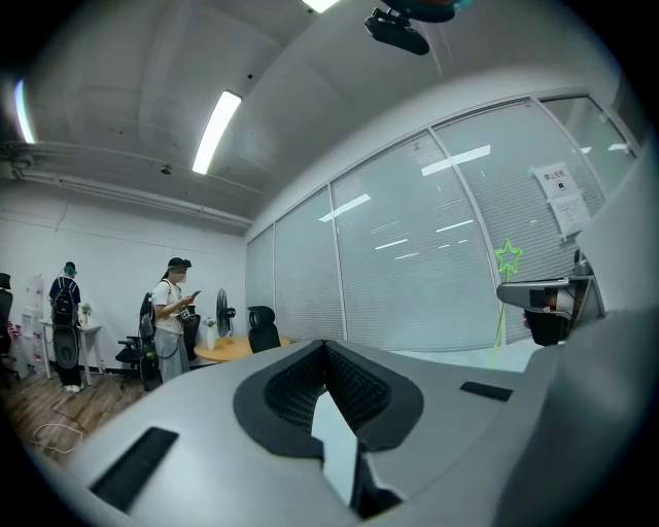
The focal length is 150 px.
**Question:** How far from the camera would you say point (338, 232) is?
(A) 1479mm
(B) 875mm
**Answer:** A

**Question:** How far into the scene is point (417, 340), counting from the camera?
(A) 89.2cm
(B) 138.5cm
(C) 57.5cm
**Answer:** A

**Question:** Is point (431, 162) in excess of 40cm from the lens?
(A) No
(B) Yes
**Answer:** B

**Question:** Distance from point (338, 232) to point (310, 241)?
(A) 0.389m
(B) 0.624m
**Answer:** A

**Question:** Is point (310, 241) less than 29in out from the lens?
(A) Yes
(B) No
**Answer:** B

